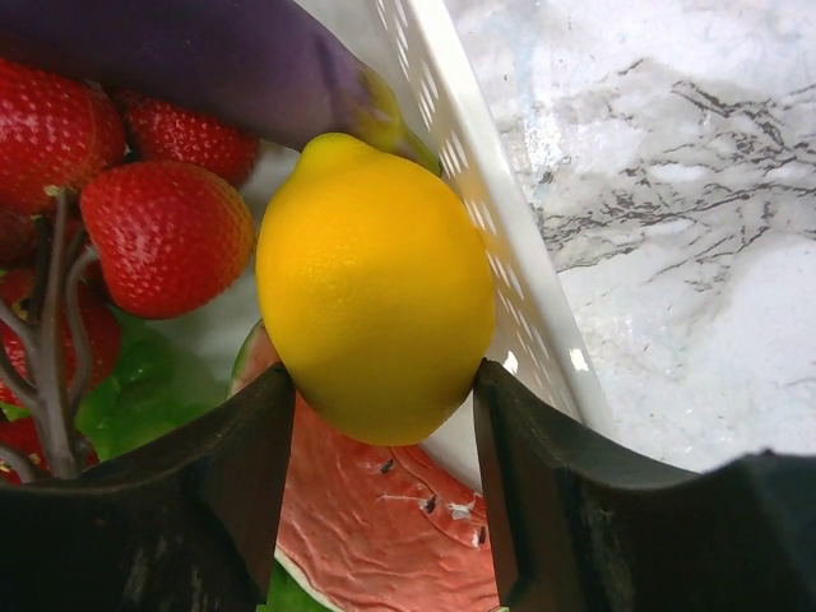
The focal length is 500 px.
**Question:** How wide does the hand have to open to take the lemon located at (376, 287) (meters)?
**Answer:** Approx. 0.062 m

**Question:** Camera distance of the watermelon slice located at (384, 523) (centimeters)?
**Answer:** Approx. 17.2 cm

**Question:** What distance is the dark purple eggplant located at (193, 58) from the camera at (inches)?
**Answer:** Approx. 4.2 in

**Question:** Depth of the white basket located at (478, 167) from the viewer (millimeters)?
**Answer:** Approx. 92 mm

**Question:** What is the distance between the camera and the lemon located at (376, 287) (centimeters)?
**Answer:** Approx. 11.3 cm

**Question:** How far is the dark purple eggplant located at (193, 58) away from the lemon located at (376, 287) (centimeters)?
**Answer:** Approx. 6.3 cm

